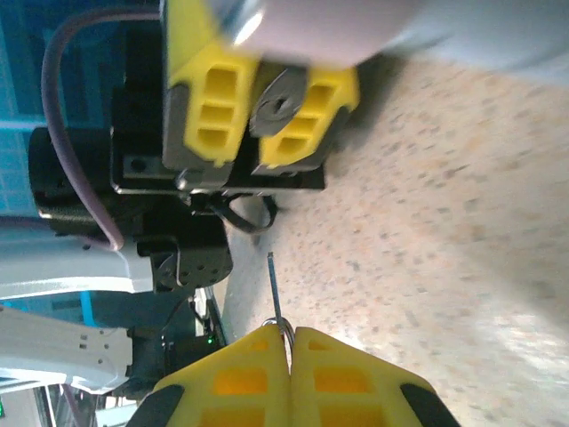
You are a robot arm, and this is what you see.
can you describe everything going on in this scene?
a yellow gripper at the bottom of the view is holding a thin metal piece with a ring over a speckled stone-like surface. another yellow and black gripper is at the top, attached to a robot arm. on the left there are white and black robot arm parts, cables and a blue-tinted background.
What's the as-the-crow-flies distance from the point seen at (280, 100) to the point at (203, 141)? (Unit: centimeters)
~3.3 centimetres.
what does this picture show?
it's a close-up from a robot's wrist of yellow grippers working over a speckled countertop, with robot arms off to the left.
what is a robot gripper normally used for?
it's used for grabbing and holding things.
